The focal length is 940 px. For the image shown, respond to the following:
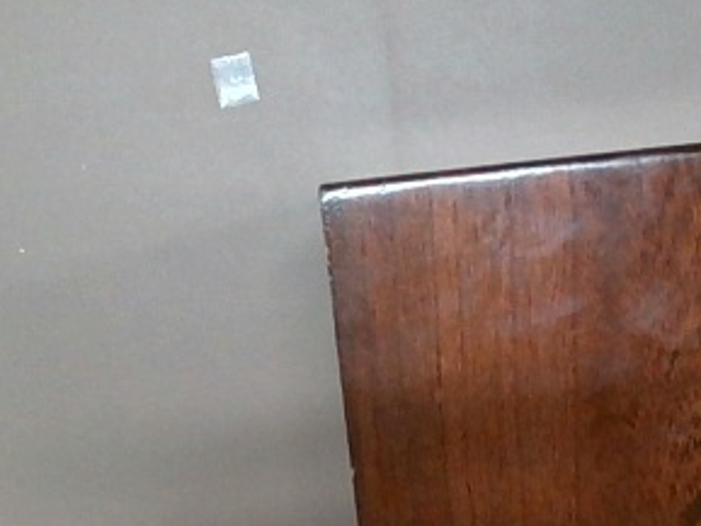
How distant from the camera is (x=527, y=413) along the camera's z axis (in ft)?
1.190

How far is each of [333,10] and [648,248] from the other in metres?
0.279

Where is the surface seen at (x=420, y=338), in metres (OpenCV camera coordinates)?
(0.027, 0.029, 0.363)

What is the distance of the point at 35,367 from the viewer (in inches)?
22.89

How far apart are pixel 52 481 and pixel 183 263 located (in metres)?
0.160

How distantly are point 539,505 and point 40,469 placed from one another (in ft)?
1.139

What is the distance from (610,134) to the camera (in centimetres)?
56.0

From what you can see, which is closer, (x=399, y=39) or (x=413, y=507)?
(x=413, y=507)

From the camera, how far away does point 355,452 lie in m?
0.367

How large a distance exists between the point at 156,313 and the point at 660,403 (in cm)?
32.3

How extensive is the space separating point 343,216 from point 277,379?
23.5cm

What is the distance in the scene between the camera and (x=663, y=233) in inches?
14.07

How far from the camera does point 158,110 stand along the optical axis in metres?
0.570

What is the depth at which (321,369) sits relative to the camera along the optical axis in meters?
0.575

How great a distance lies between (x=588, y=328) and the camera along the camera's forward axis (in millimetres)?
360

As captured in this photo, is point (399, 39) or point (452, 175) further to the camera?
point (399, 39)

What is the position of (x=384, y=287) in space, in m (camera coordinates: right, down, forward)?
(0.013, 0.009, 0.363)

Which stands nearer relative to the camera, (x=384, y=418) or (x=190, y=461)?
(x=384, y=418)

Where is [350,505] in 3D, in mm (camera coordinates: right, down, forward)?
(0, 150, 578)

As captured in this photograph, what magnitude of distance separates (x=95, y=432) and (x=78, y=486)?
36 mm

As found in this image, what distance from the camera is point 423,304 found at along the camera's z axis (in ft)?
1.189
